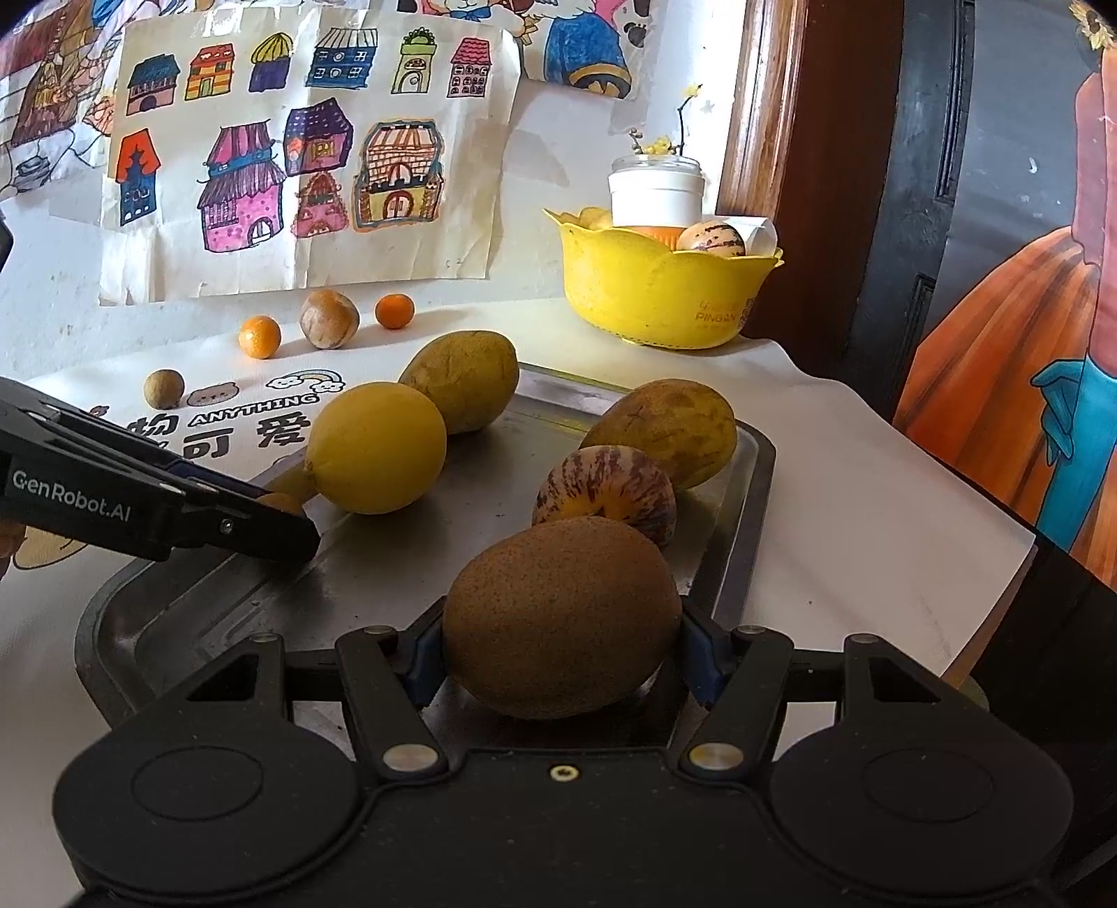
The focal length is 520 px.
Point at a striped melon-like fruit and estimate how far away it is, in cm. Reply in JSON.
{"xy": [604, 492], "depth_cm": 17.9}
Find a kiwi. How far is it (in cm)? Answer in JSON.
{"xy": [563, 615], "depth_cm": 10.3}
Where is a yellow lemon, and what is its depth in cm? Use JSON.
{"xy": [378, 446], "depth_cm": 19.1}
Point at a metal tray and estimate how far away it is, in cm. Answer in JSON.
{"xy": [755, 474], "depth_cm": 24.7}
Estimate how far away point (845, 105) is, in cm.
40.5
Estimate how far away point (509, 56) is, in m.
0.361
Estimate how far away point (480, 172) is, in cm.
42.4
